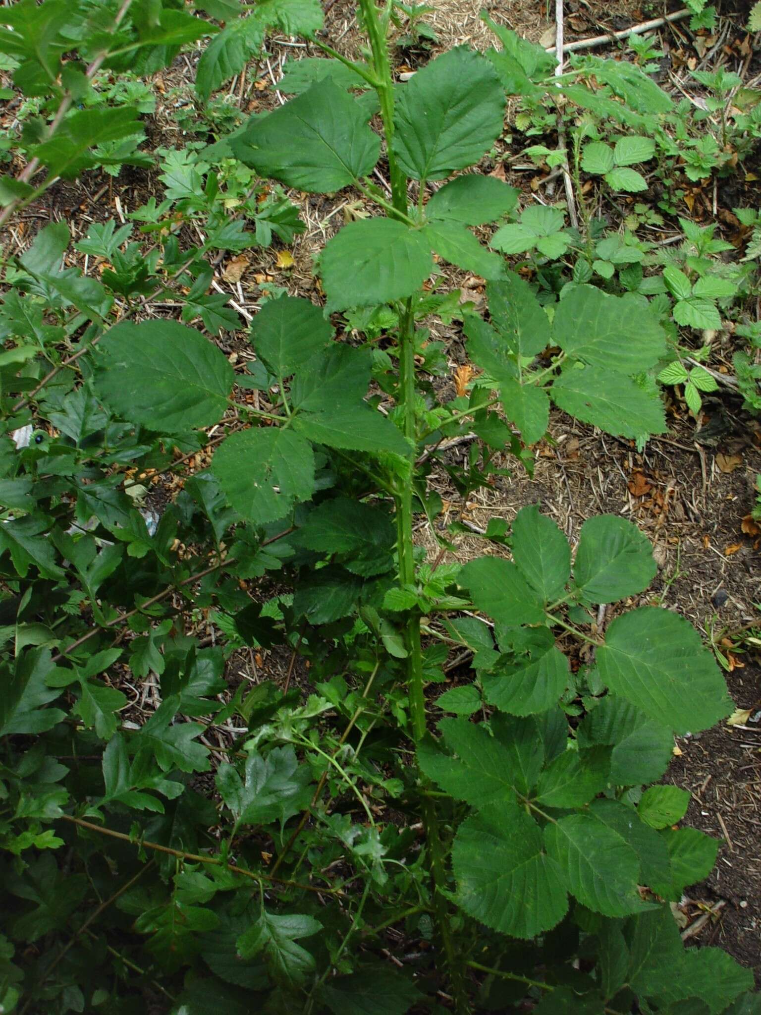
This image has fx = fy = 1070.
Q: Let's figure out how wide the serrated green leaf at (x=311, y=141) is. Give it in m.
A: 0.059 meters
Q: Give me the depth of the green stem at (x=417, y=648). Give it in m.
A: 0.728 meters
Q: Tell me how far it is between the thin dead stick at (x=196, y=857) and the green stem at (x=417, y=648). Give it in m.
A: 0.195 meters
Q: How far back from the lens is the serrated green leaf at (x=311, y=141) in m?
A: 0.610 meters
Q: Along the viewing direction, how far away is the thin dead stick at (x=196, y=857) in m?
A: 0.655 meters
